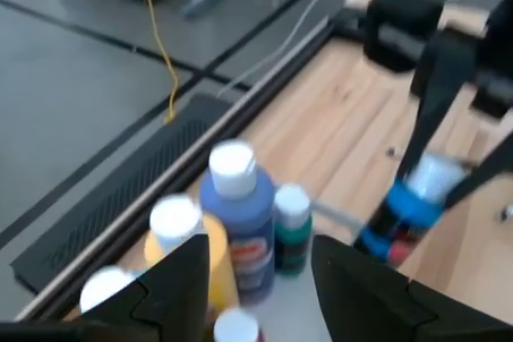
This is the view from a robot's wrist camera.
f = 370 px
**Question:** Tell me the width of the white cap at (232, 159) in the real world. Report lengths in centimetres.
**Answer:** 2.8cm

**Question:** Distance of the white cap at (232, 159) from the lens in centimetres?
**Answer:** 21.8cm

